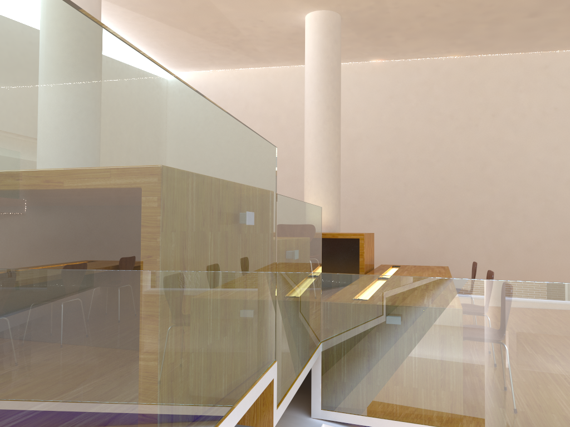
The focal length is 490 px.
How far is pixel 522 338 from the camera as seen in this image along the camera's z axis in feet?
7.95

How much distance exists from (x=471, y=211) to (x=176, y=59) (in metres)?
4.87

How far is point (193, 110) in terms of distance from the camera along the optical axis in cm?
104

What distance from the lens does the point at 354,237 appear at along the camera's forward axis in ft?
15.4

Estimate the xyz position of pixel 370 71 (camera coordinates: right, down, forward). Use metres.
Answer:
(1.25, -2.09, 7.25)

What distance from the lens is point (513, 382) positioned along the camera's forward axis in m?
2.43

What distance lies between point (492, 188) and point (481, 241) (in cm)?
73

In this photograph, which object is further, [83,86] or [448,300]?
[448,300]

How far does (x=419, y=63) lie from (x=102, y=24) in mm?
6949

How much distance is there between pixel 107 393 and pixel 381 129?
682 centimetres

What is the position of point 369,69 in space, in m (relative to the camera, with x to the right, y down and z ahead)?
(1.24, -2.11, 7.25)

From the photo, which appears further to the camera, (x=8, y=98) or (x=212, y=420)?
(x=212, y=420)

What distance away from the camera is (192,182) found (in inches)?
40.6

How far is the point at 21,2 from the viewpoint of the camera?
0.56 metres

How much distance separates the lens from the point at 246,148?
142cm

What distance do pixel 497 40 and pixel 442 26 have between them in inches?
33.5

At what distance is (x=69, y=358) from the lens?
2.10ft

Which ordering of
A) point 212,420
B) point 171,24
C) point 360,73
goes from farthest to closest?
point 360,73 → point 171,24 → point 212,420

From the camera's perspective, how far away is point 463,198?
6.81m

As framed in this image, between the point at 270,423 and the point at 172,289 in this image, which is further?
the point at 270,423

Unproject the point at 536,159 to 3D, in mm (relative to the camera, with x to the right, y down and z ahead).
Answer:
(3346, -721, 6558)

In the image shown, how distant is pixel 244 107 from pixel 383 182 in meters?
2.50

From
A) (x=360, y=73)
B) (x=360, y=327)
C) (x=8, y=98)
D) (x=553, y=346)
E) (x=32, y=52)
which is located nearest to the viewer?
(x=8, y=98)
